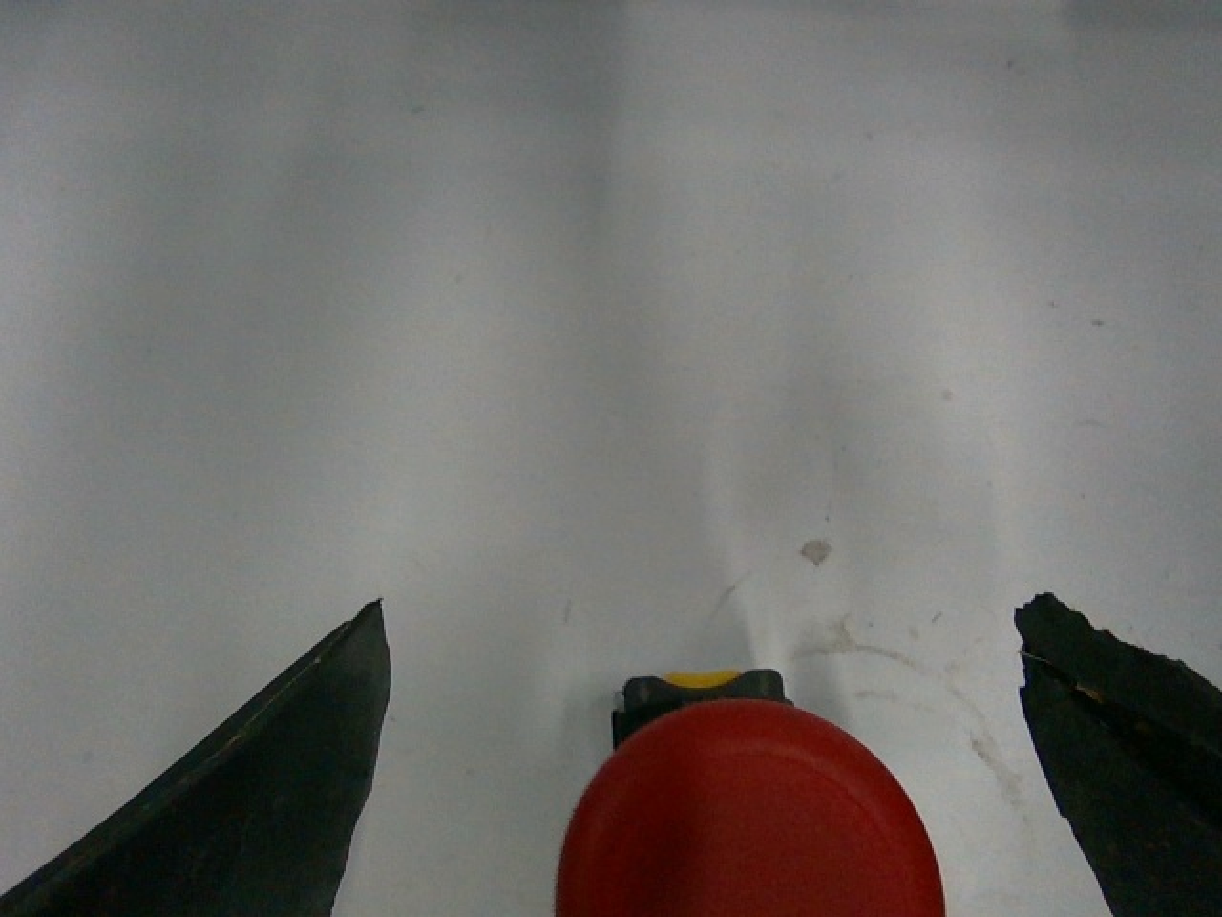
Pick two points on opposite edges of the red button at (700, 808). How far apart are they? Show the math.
Real size: about 3.4 cm
Edges: (577, 808), (913, 808)
Size in the image = 913 - 577 = 336 px
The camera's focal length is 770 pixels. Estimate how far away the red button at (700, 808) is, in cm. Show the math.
Depth = focal length * real size / size in the image = 770 * 3.4 / 336 = 7.8 cm
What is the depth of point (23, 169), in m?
0.18
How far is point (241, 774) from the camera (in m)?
0.07
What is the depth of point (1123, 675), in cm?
8.1
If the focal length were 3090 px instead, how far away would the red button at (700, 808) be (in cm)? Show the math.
Depth = focal length * real size / size in the image = 3090 * 3.4 / 336 = 31.3 cm
